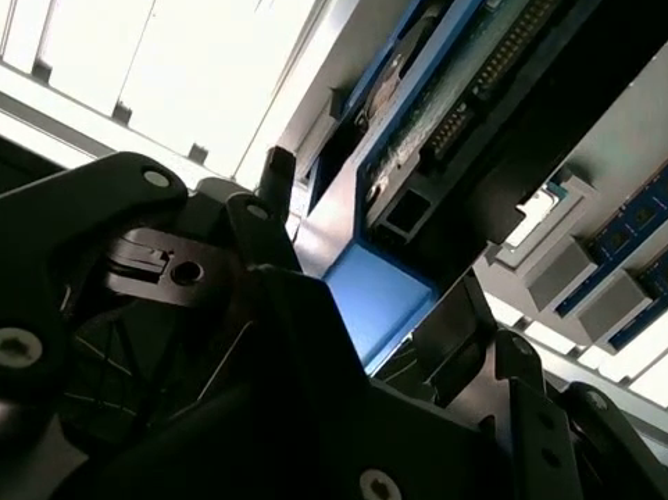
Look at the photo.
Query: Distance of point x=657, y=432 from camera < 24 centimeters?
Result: No
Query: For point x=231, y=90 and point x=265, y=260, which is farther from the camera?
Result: Point x=231, y=90
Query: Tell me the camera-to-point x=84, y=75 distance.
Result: 24.9 centimeters
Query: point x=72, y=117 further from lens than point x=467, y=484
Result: Yes
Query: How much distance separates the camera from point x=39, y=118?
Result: 26.1 centimeters
